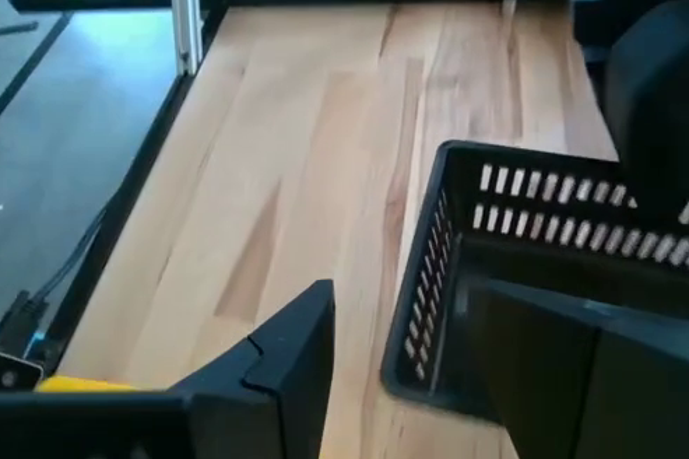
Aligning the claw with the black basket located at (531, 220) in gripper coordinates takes 91 mm right and 38 mm down.
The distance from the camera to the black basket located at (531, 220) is 267 mm.
